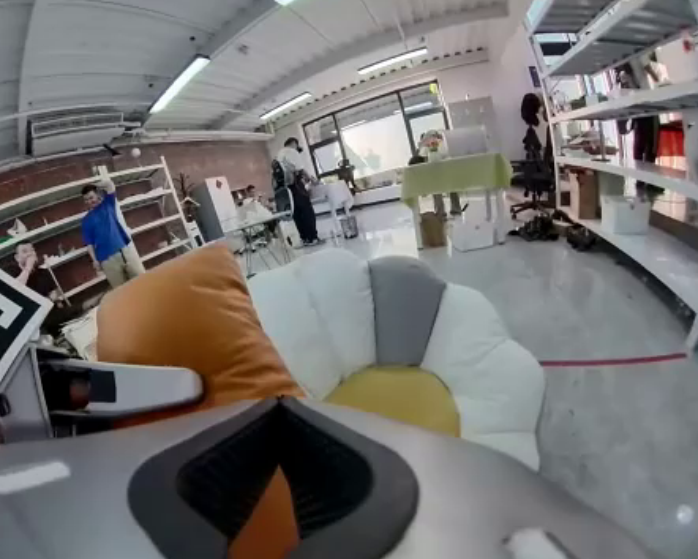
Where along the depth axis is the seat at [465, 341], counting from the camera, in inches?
24.3 in

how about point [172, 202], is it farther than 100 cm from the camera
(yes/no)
Yes

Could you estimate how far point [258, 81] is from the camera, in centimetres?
318.0 cm

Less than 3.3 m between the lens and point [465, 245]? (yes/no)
Yes

